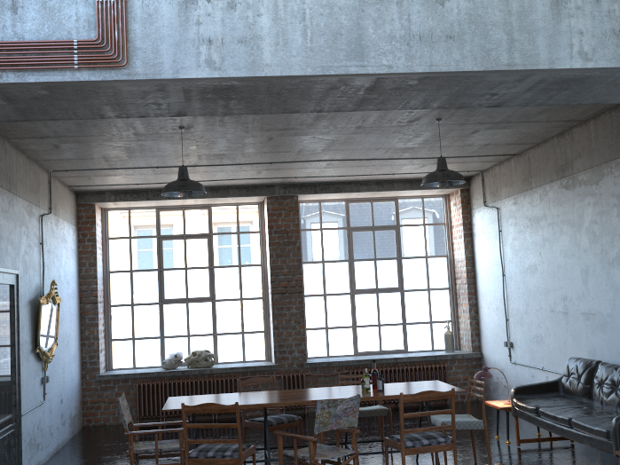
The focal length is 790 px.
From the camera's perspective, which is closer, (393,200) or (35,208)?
(35,208)

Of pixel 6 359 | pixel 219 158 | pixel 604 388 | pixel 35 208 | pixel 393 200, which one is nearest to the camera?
pixel 6 359

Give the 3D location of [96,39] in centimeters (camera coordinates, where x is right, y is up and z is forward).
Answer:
(-141, 127, 511)

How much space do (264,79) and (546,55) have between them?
197cm

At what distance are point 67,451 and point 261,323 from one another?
14.5 ft

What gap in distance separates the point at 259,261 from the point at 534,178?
17.3 feet

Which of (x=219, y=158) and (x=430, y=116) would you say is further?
(x=219, y=158)

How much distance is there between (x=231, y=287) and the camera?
46.5 ft

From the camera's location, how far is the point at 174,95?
18.4 feet

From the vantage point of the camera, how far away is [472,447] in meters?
8.92

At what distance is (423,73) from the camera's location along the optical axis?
17.8 ft

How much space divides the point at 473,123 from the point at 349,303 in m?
5.71

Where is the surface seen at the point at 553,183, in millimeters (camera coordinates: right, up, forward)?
(3238, 658, 10582)

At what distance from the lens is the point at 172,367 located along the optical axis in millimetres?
13375

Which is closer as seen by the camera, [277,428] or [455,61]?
[455,61]

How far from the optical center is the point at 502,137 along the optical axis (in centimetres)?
1047

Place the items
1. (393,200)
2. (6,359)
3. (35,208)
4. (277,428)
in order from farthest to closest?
(393,200), (35,208), (277,428), (6,359)

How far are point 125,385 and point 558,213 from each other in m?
7.40

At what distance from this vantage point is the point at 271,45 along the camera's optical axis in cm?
528

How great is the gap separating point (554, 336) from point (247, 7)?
286 inches

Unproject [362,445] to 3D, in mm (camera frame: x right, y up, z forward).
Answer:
(673, -2744, 10234)

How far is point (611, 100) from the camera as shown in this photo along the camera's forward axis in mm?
6583

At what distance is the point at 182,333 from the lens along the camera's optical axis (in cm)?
1400
